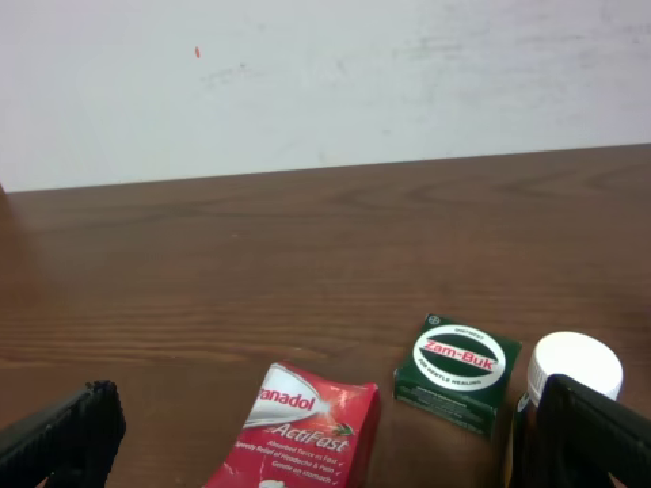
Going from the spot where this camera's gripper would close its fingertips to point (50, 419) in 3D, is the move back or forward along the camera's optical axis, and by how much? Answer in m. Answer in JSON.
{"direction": "back", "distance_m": 0.023}

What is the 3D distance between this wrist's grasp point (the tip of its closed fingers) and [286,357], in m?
0.238

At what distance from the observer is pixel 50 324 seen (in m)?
0.387

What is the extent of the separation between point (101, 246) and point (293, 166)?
10.76 inches

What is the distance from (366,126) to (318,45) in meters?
0.120

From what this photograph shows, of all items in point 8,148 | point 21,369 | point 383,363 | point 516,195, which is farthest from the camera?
point 8,148

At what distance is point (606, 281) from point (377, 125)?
0.337 m

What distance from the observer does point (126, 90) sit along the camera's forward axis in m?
0.590

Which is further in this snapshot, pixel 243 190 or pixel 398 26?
pixel 243 190

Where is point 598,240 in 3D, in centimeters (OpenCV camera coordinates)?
(25.3, -0.3, 40.9)

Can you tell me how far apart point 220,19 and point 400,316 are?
0.425 m

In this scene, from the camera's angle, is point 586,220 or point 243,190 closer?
point 586,220

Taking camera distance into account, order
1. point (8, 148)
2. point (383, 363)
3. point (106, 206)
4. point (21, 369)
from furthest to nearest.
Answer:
point (8, 148) > point (106, 206) > point (21, 369) > point (383, 363)

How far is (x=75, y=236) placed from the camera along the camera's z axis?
0.530m

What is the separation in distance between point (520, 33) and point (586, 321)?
0.364 metres

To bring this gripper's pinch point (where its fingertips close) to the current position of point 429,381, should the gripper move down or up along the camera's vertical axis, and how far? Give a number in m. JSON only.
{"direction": "down", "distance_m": 0.050}

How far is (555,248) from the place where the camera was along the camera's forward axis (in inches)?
15.97

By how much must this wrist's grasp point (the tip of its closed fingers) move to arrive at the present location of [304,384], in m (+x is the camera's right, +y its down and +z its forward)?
(-0.010, 0.049, 0.165)

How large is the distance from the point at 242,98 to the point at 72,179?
30.8 centimetres

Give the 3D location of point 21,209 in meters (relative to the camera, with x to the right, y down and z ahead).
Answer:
(-0.437, -0.050, 0.619)

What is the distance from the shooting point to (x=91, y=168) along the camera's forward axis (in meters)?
0.658

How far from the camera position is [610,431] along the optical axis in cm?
7.2

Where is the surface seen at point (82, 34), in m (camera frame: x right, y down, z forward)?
(-0.313, -0.270, 0.556)

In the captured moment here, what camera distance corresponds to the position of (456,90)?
0.558m

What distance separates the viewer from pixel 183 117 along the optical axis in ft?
1.982

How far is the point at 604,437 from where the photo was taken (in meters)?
0.074

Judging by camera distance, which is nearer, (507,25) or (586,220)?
(586,220)
